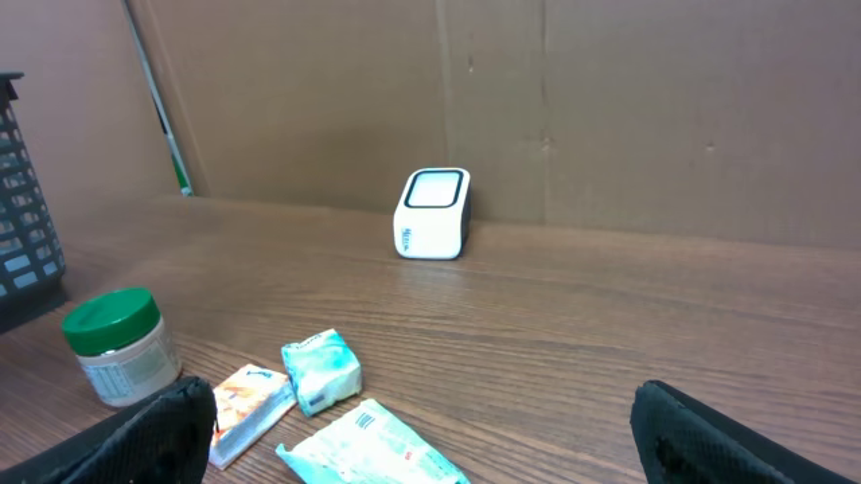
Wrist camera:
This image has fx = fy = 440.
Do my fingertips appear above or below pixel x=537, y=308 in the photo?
The fingertips appear below pixel x=537, y=308 in the photo.
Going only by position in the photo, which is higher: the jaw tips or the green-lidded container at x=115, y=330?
The green-lidded container at x=115, y=330 is higher in the photo.
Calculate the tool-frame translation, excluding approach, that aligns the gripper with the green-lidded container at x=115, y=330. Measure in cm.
The sideways and vertical offset from the gripper's axis to the green-lidded container at x=115, y=330 is 25.1 cm left and 13.8 cm down.
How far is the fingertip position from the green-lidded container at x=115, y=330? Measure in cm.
The distance separating the green-lidded container at x=115, y=330 from the fingertips is 35.6 cm.
